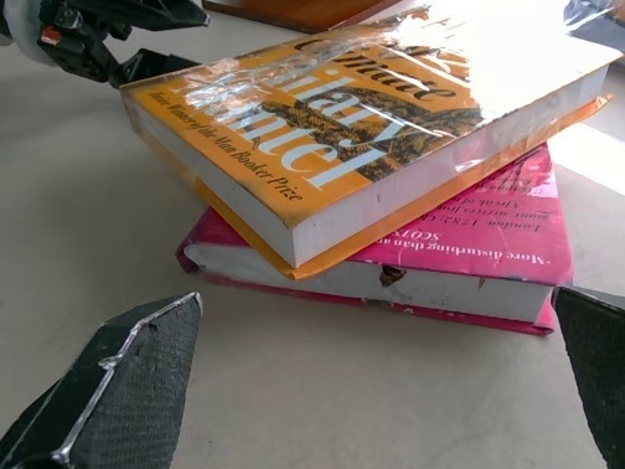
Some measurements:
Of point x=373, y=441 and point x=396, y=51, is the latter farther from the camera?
Yes
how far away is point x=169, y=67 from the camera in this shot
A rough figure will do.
Approx. 13 inches
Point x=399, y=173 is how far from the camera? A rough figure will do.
Approx. 8 inches
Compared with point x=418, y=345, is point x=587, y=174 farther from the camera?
Yes
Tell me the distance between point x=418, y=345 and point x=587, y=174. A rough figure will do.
Approx. 7 inches
